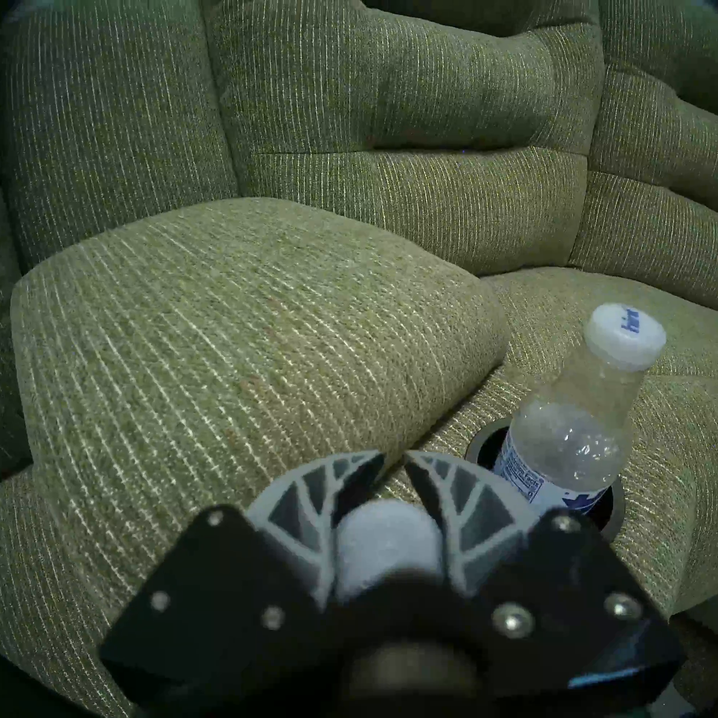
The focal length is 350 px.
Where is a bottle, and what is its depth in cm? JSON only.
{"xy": [564, 452], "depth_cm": 17.5}
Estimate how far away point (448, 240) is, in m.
0.54
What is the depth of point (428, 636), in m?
0.05
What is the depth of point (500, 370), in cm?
31.1
